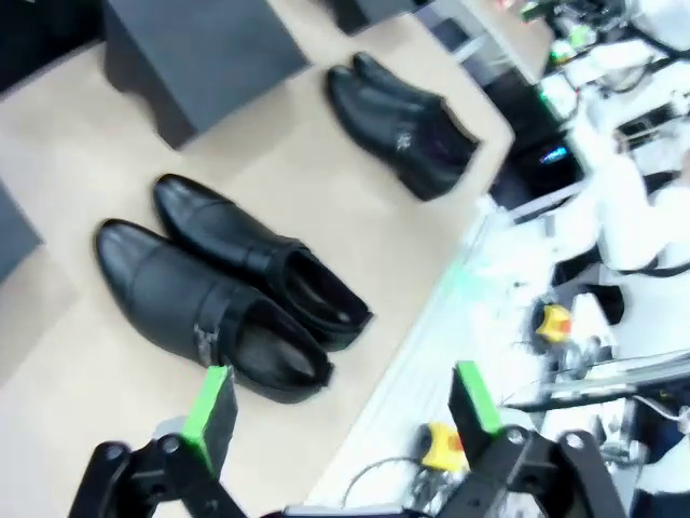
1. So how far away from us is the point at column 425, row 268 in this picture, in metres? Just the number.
0.596
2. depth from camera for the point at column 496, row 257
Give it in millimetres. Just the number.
875
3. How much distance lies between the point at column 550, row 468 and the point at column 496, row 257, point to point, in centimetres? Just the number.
83.6
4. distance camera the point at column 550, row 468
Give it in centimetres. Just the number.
9.4
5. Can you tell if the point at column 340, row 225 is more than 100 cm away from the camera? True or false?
False.
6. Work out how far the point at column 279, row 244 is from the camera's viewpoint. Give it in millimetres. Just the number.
362
